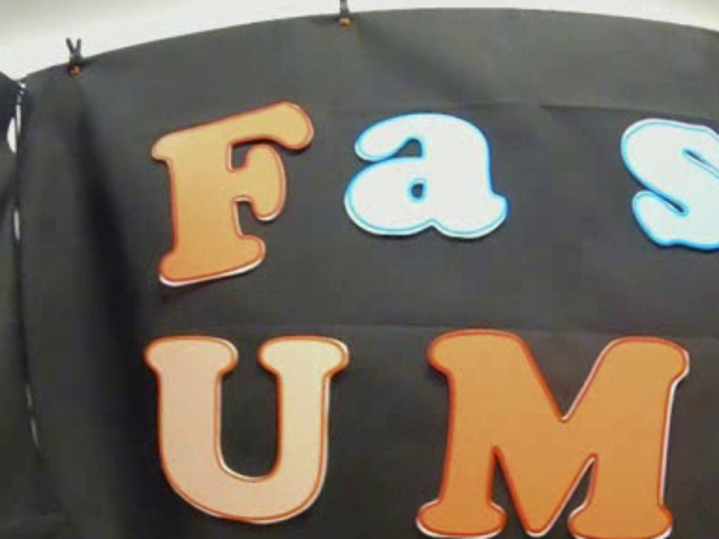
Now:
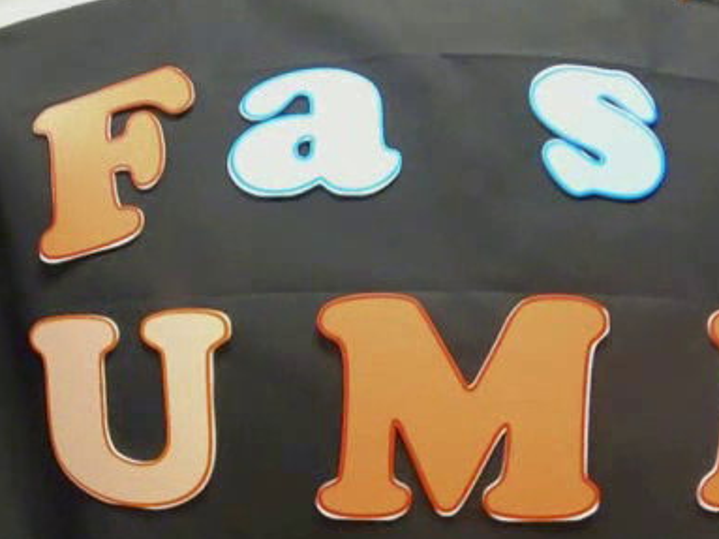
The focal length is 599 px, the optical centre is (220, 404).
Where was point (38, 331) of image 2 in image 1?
[154, 349]
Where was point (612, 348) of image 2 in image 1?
[690, 387]
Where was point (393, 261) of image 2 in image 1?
[498, 301]
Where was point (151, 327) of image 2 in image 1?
[269, 352]
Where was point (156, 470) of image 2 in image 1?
[265, 486]
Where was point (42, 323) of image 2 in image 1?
[159, 342]
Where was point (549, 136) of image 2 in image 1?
[639, 187]
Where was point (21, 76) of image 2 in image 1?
[136, 100]
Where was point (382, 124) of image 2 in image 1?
[488, 171]
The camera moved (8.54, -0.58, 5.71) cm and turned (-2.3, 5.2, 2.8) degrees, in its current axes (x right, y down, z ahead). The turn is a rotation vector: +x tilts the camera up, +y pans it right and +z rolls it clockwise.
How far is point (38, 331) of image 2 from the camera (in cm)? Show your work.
In image 1: (154, 349)
Lens distortion: too large to triangulate
Depth by eye ≈ 93.9 cm
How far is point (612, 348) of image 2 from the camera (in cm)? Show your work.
In image 1: (690, 387)
Lens distortion: too large to triangulate
Depth by eye ≈ 59.8 cm
